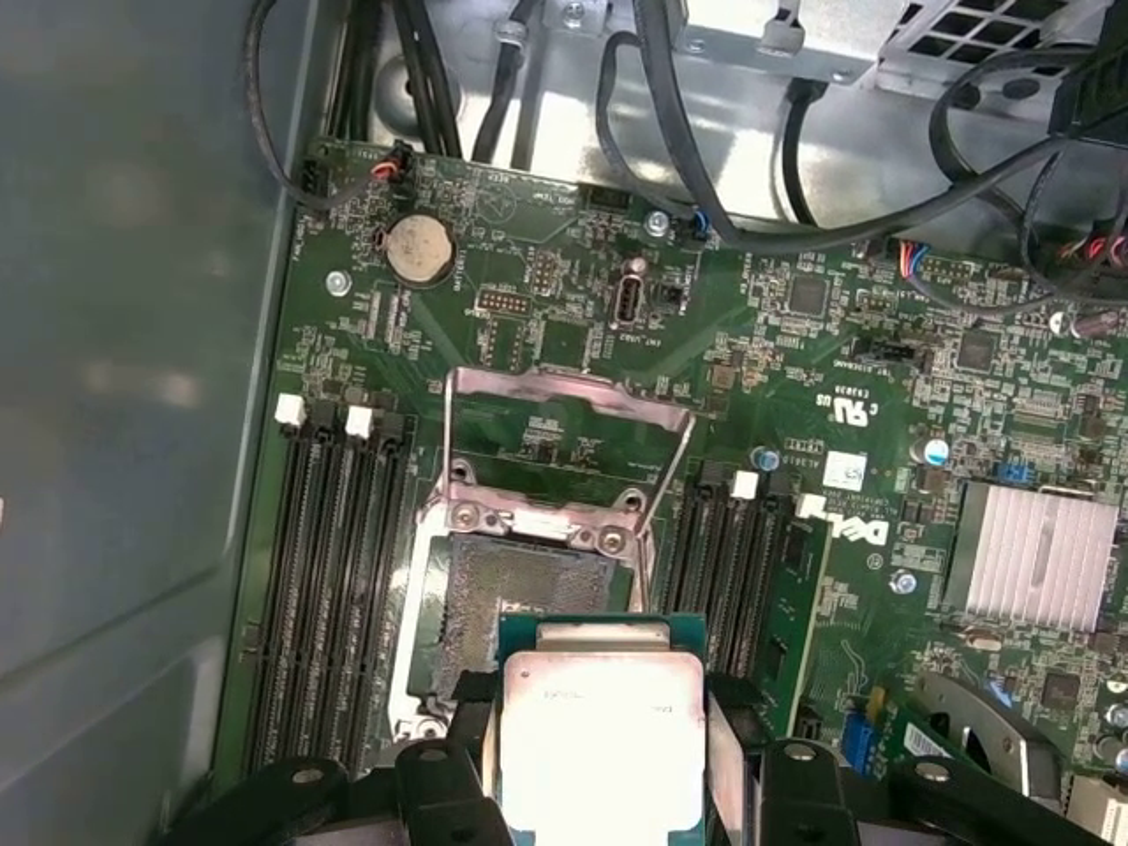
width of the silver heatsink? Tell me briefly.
0.050 meters, roughly.
